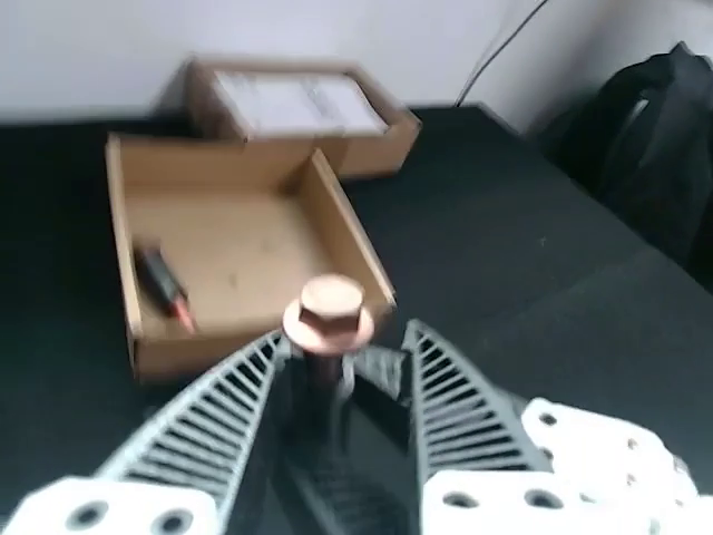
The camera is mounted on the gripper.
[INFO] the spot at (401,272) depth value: 0.38 meters
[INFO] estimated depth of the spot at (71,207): 0.34 meters
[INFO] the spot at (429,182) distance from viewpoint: 0.49 meters
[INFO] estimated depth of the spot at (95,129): 0.41 meters
